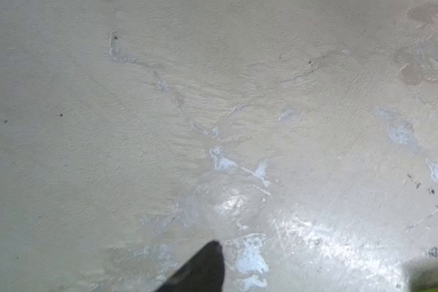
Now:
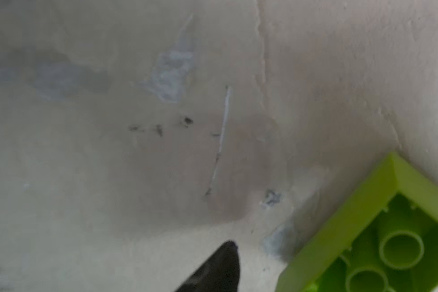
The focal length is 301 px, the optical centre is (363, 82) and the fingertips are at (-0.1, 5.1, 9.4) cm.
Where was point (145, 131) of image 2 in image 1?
[412, 181]
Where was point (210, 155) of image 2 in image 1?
[427, 212]
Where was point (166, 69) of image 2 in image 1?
out of view
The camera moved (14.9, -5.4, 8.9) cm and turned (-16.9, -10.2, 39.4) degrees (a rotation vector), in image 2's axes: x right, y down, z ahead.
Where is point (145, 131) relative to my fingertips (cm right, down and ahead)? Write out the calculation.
Same point in image 1: (412, 181)
Lens distortion: small
Corrected for the turn = (412, 181) rotated by (16.9, 10.2, -39.4) degrees = (487, 26)
Disparity in x = 487 - 145 = 342 px
Pixels from centre = 487 - 363 = 124 px
Depth = (focal length * move right - pixels from centre * move ahead) / disparity = (301 * 14.9 - 124 * 8.9) / 342 = (4484.9 - 1103.6) / 342 = 3381.3 / 342 = 9.9 cm
Right of the camera = (x - centre x) * depth / focal length = (145 - 363) * 9.9 / 301 = -7.2 cm
Down from the camera = (y - centre y) * depth / focal length = (131 - 82) * 9.9 / 301 = 1.6 cm
Offset = (right, down, depth) - fingertips = (-7.2, 1.6, 9.9) - (-0.1, 5.1, 9.4) = (-7.1, -3.5, 0.5) cm
Would closing now pinch that exact spot? no
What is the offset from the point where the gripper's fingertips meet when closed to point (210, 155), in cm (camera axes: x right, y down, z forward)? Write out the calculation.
Same point in image 1: (427, 212)
Lens distortion: small
Corrected for the turn = (427, 212) rotated by (16.9, 10.2, -39.4) degrees = (518, 40)
Disparity in x = 518 - 210 = 308 px
Pixels from centre = 518 - 363 = 155 px
Depth = (focal length * move right - pixels from centre * move ahead) / disparity = (301 * 14.9 - 155 * 8.9) / 308 = (4484.9 - 1379.5) / 308 = 3105.4 / 308 = 10.1 cm
Right of the camera ~ -5.1 cm
Down from the camera ~ 2.3 cm
Offset = (right, down, depth) - fingertips = (-5.1, 2.3, 10.1) - (-0.1, 5.1, 9.4) = (-5.0, -2.8, 0.7) cm
Would closing now pinch that exact spot? no
